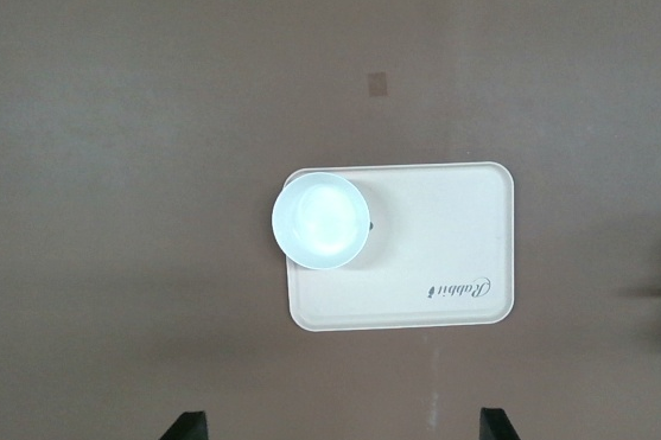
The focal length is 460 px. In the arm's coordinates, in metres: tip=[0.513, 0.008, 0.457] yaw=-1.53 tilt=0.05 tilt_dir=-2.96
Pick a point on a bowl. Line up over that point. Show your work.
Bowl: at (321, 220)
Going straight down, the gripper lands at: (365, 243)
Error right in the picture ≈ -0.056 m
Error up in the picture ≈ 0.034 m
Picture right, in the arm's axes = (cos(yaw), sin(yaw)) = (cos(-1.53), sin(-1.53)) = (0.041, -0.999)
Picture up, in the arm's axes = (-sin(yaw), cos(yaw)) = (0.999, 0.041)
Move = error right · picture right + error up · picture up = -0.056 · (0.041, -0.999) + 0.034 · (0.999, 0.041) = (0.032, 0.057) m
Target = tip + move = (0.513, 0.008) + (0.032, 0.057) = (0.545, 0.065) m
Length of the move = √(0.032² + 0.057²) = 0.065 m
Lined up already (within 0.02 m)? 0.065 ≥ 0.02, so no
